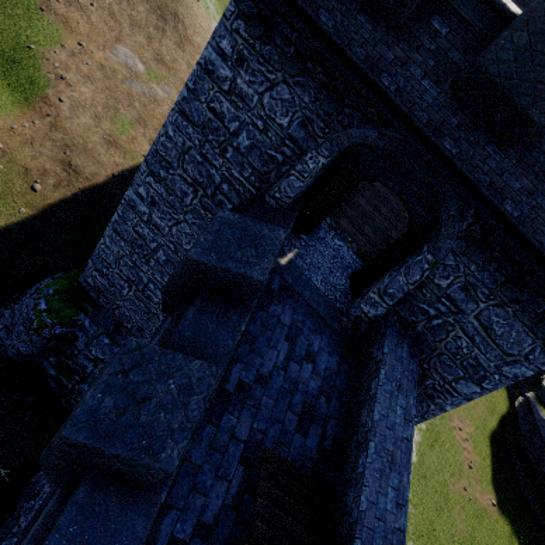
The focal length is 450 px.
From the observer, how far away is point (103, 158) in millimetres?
21886

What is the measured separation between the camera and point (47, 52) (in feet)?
76.6

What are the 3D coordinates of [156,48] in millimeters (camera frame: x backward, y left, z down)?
(-27660, 7118, -14028)

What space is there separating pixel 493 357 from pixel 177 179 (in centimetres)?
845

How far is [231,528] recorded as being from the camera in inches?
300

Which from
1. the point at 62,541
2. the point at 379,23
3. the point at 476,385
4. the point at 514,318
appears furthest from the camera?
the point at 476,385

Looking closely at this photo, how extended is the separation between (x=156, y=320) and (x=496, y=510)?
2012cm

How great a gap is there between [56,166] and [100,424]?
58.4 ft

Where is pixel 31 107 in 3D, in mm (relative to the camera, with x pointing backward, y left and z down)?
(-21642, 10846, -7716)

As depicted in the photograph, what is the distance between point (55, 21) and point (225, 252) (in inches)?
927

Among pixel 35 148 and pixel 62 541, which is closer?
pixel 62 541

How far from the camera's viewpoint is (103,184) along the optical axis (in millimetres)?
21295

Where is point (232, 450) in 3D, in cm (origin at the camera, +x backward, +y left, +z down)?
(-821, 58, 288)

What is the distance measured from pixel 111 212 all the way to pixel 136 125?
588 centimetres

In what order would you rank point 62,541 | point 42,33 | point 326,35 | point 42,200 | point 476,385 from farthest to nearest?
1. point 42,33
2. point 42,200
3. point 476,385
4. point 326,35
5. point 62,541

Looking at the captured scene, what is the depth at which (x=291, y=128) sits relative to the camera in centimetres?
897

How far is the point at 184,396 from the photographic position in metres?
6.15

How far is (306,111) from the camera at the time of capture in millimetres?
8582

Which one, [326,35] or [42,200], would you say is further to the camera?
[42,200]

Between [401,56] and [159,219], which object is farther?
[159,219]

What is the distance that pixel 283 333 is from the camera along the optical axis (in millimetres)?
9857

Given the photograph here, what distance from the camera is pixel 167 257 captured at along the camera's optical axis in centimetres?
1328

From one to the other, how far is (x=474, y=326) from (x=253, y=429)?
4.82 meters
